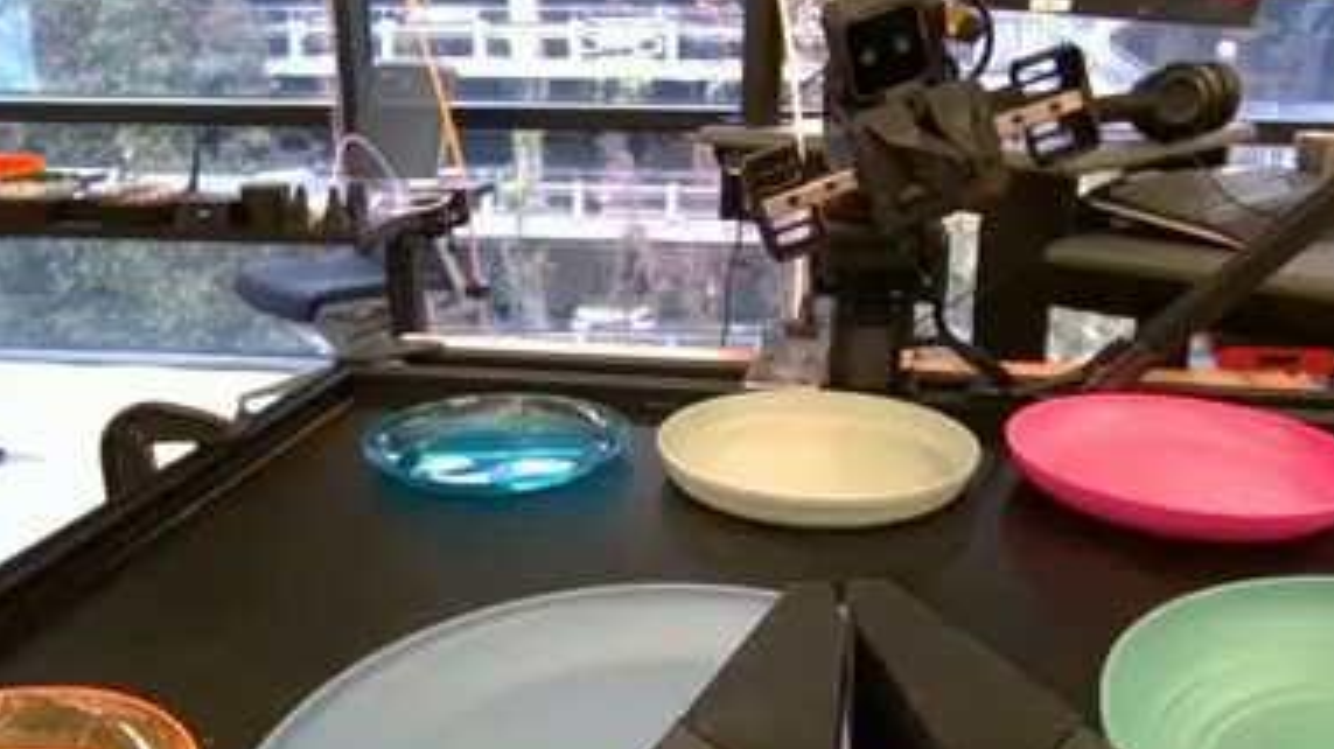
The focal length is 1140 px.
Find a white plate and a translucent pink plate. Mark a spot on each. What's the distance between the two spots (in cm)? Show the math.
White plate: pixel (800, 456), depth ≈ 67.1 cm
Translucent pink plate: pixel (1181, 467), depth ≈ 65.6 cm
Difference across the image ≈ 22.1 cm
Depth difference = 67.1 − 65.6 = 1.5 cm
Straight-line distance = √(difference across the image² + depth difference²) = √(22.1² + 1.5²) = 22.2 cm
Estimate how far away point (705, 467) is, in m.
0.647
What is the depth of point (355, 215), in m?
1.974
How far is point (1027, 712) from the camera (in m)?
0.076
